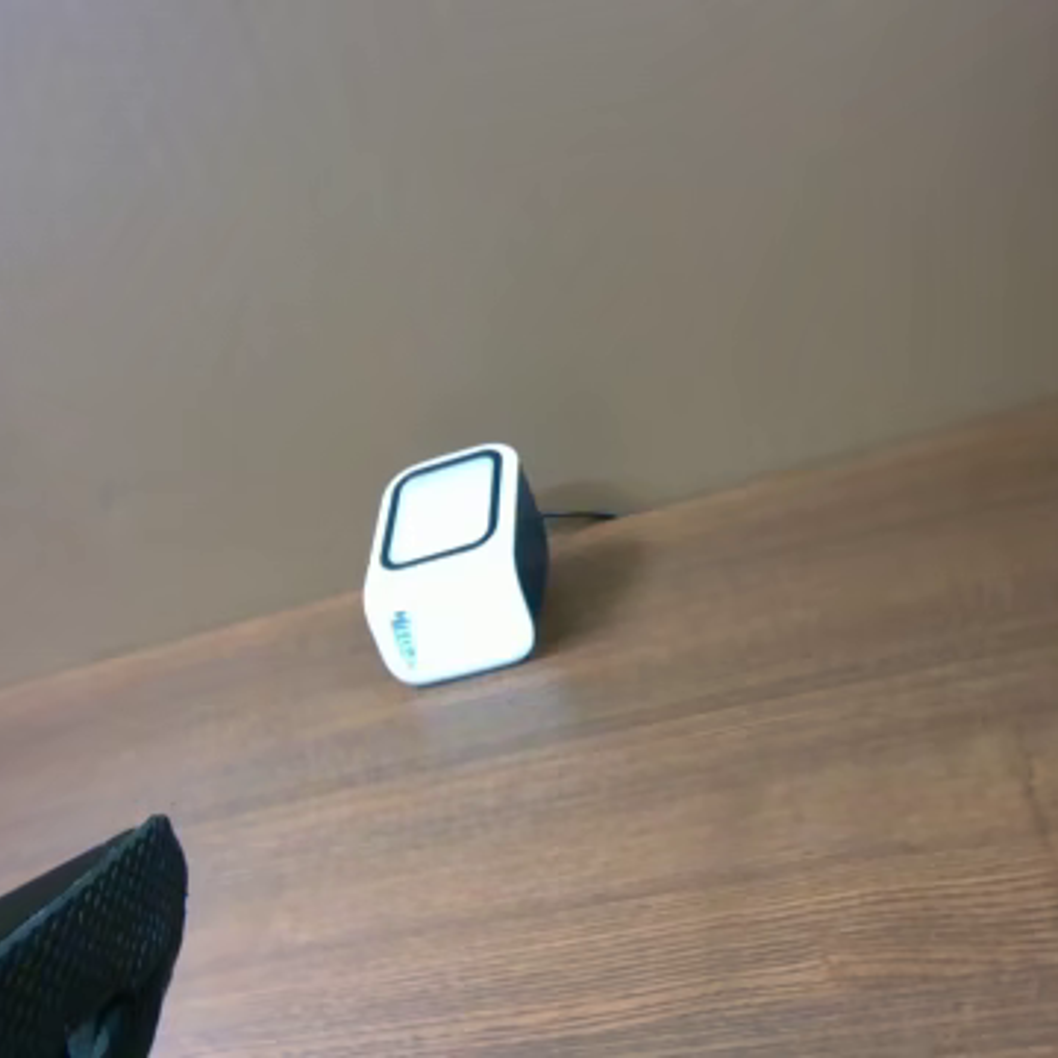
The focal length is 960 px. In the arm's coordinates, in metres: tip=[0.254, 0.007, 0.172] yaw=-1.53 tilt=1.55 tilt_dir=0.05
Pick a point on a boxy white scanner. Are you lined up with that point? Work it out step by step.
Boxy white scanner: at (459, 545)
Going straight down, the gripper lands: below the image
Offset right in the image ≈ -0.147 m
Offset up in the image ≈ 0.390 m
Image right, in the arm's axes = (cos(yaw), sin(yaw)) = (cos(-1.53), sin(-1.53)) = (0.041, -0.999)
Image up, in the arm's axes = (-sin(yaw), cos(yaw)) = (0.999, 0.041)
Move = offset right · image right + offset up · image up = -0.147 · (0.041, -0.999) + 0.390 · (0.999, 0.041) = (0.384, 0.163) m
New position = tip + move = (0.254, 0.007) + (0.384, 0.163) = (0.638, 0.170) m
Length of the move = √(0.384² + 0.163²) = 0.417 m
Lined up (within 0.02 m)? 0.417 ≥ 0.02, so no
